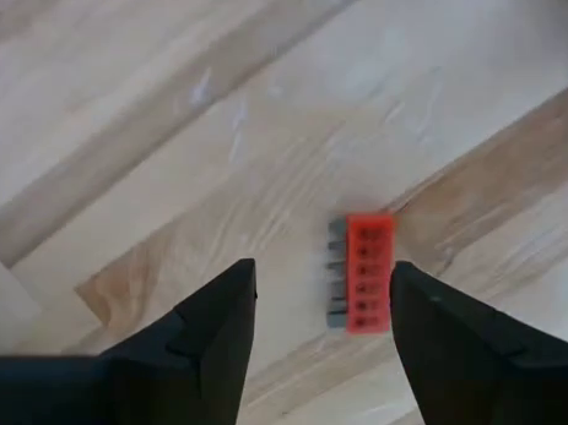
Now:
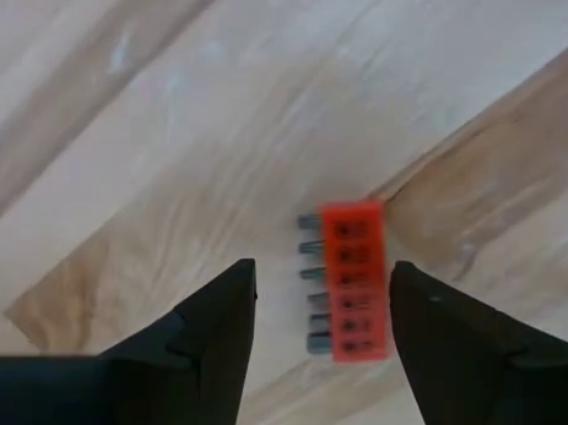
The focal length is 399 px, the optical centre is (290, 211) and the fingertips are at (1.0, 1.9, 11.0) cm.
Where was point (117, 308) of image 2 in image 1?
[172, 289]
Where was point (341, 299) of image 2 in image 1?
[357, 285]
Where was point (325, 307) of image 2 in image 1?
[343, 291]
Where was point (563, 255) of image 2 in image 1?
[515, 258]
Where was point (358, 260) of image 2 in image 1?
[373, 256]
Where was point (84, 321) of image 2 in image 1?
[143, 299]
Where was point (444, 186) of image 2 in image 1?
[436, 205]
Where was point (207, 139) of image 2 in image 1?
[263, 159]
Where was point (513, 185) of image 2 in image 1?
[483, 207]
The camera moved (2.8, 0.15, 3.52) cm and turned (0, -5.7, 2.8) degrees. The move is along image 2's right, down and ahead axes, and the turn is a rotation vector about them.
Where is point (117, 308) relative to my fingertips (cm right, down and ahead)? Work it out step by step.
Same point in image 1: (172, 289)
Lens distortion: small
With the camera's turn undone = (172, 289) rotated by (0, 5.7, -2.8) degrees = (218, 292)
Disparity in x = 218 - 117 = 101 px
Pixels from centre = 218 - 290 = -72 px
Depth = (focal length * move right - pixels from centre * move ahead) / disparity = (399 * 2.8 - (-72) * 3.52) / 101 = (1117.2 - (-253.44)) / 101 = 1370.64 / 101 = 13.6 cm
Right of the camera = (x - centre x) * depth / focal length = (117 - 290) * 13.6 / 399 = -5.9 cm
Down from the camera = (y - centre y) * depth / focal length = (308 - 211) * 13.6 / 399 = 3.3 cm
Offset = (right, down, depth) - fingertips = (-5.9, 3.3, 13.6) - (1.0, 1.9, 11.0) = (-6.9, 1.4, 2.6) cm
Is that point where the fingertips would close? no
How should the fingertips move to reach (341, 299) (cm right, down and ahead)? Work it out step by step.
Same point in image 1: (357, 285)
Lens distortion: small
With the camera's turn undone = (357, 285) rotated by (0, 5.7, -2.8) degrees = (402, 282)
Disparity in x = 402 - 341 = 61 px
Pixels from centre = 402 - 290 = 112 px
Depth = (focal length * move right - pixels from centre * move ahead) / disparity = (399 * 2.8 - 112 * 3.52) / 61 = (1117.2 - 394.24) / 61 = 722.96 / 61 = 11.9 cm
Right of the camera = (x - centre x) * depth / focal length = (341 - 290) * 11.9 / 399 = 1.5 cm
Down from the camera = (y - centre y) * depth / focal length = (299 - 211) * 11.9 / 399 = 2.6 cm
Offset = (right, down, depth) - fingertips = (1.5, 2.6, 11.9) - (1.0, 1.9, 11.0) = (0.5, 0.7, 0.9) cm
Is that point where the fingertips would close? maybe
